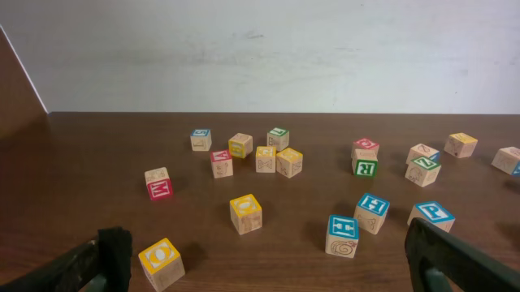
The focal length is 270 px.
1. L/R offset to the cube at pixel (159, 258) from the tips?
left 3.8 in
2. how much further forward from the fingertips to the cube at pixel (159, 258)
4.3 in
